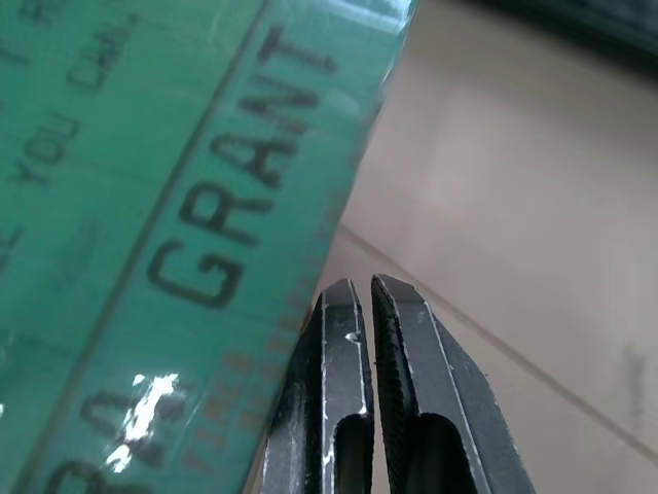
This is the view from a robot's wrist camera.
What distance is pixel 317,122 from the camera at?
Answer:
6.9 cm
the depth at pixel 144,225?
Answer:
6.5 cm
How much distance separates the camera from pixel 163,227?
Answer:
6.4 cm
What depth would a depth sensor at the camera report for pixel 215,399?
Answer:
6.5 cm
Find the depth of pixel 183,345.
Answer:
6.0 cm
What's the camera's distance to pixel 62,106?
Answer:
7.5 cm
